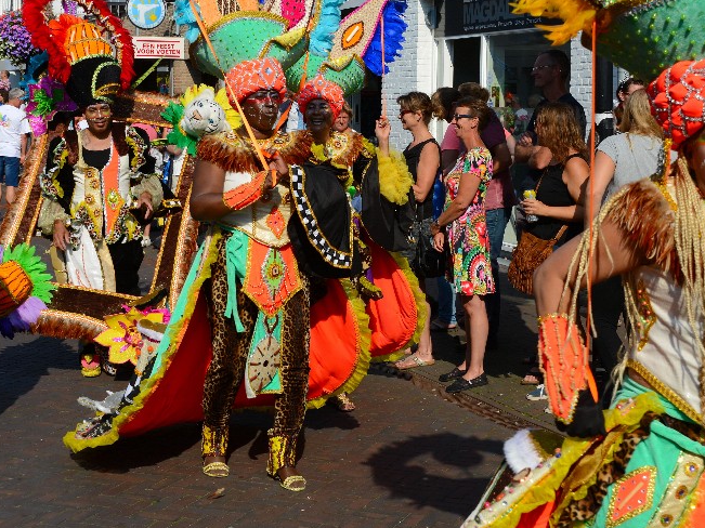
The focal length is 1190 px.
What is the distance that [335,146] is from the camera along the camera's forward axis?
7.53m

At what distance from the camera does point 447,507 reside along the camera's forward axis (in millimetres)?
5477

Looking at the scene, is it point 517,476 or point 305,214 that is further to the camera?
point 305,214

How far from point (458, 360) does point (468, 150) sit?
170 centimetres

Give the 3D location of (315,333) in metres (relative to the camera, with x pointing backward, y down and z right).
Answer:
(-6.52, 0.38, -0.20)

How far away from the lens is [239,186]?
561 centimetres

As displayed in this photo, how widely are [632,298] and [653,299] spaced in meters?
0.07

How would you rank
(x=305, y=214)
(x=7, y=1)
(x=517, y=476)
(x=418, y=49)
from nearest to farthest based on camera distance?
(x=517, y=476), (x=305, y=214), (x=418, y=49), (x=7, y=1)

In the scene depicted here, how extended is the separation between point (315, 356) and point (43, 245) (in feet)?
29.8

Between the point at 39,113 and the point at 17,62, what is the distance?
34.5 inches

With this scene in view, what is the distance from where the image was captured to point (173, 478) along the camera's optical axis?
19.8 feet

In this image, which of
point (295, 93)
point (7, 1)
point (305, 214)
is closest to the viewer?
point (305, 214)

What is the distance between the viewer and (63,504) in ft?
18.6

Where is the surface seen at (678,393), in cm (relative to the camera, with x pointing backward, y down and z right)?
(-319, 35, 89)

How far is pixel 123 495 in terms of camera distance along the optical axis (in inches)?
229

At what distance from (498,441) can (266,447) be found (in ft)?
4.20

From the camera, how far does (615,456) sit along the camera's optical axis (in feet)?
10.3

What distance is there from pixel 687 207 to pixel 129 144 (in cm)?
614

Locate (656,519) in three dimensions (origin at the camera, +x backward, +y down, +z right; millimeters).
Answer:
(-3052, 662, 786)

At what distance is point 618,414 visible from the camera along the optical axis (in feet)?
10.3

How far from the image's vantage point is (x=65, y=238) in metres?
8.55

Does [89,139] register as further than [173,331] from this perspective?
Yes

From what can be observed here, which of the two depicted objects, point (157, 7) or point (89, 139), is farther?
point (157, 7)
